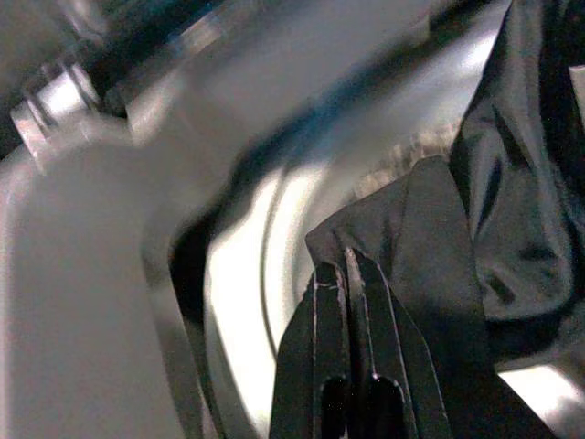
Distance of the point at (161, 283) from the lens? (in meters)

Looks like 0.203 meters.

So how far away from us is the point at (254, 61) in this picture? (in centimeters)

19.4 centimeters, roughly.

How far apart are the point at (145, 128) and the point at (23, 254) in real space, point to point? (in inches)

Around 3.0 inches, point to point.

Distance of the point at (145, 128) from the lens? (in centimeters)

18.1 centimeters, roughly.

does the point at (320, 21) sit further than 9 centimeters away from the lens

yep

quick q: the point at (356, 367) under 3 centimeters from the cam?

nope

